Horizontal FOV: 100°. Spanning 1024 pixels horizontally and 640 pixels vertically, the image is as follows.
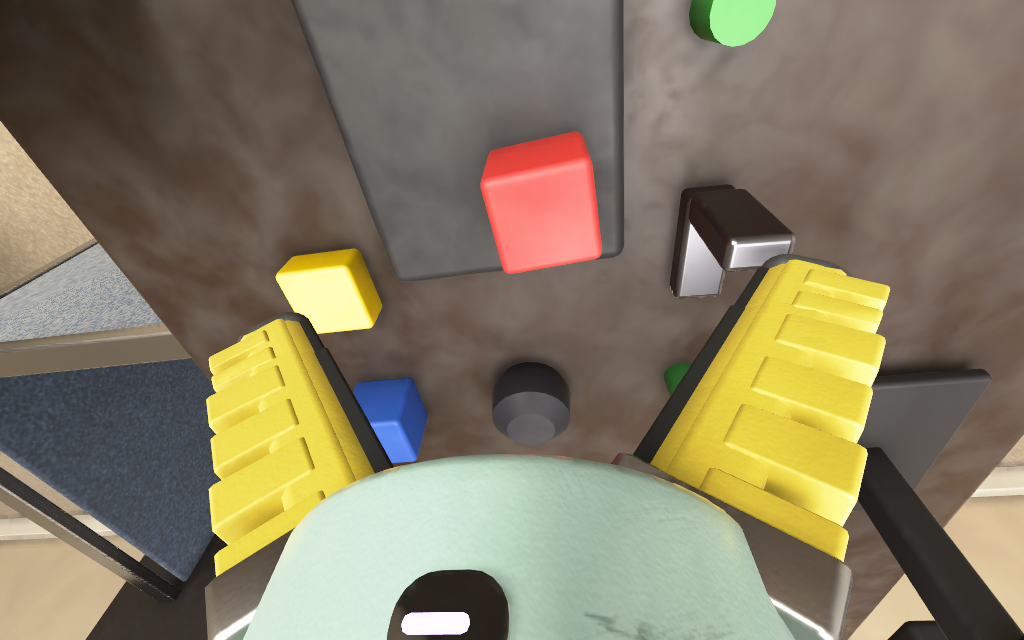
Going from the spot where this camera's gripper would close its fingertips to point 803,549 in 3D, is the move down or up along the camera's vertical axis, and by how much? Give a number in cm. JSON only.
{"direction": "down", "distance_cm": 2.2}

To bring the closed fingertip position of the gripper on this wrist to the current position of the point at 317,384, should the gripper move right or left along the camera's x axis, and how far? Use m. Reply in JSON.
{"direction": "left", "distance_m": 0.044}

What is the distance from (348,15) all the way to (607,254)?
0.18 m

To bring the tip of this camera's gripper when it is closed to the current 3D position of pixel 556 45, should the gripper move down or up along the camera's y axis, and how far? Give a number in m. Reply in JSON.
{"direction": "up", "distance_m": 0.130}

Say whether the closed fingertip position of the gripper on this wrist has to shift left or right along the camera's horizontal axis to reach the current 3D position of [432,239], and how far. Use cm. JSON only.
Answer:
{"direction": "left", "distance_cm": 5.2}

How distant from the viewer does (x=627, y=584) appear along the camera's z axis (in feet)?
0.12

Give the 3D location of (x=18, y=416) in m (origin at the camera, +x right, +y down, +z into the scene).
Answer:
(-0.882, 0.173, 0.769)

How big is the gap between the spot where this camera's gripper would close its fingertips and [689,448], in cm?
6.2

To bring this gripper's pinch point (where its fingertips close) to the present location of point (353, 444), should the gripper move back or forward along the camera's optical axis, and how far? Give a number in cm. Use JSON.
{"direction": "back", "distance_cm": 4.3}

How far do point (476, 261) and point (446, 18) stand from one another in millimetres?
125

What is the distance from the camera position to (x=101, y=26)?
216mm

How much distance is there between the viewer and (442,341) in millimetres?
333

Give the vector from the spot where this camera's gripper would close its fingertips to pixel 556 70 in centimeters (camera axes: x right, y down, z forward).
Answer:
(1.7, -12.2, 8.6)

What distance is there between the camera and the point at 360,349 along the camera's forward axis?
341 millimetres

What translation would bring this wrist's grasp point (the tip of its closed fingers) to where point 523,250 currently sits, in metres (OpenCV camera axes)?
(0.002, -0.037, 0.089)

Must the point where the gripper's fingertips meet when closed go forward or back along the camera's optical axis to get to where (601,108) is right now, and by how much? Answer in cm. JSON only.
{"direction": "forward", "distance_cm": 9.5}

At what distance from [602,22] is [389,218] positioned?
148 millimetres

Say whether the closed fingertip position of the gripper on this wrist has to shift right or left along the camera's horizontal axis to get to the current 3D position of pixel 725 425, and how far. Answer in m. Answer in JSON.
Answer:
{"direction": "right", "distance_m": 0.028}

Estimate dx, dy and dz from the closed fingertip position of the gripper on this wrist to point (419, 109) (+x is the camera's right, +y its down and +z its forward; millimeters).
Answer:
(-51, -109, 99)

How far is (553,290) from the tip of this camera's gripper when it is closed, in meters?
0.18
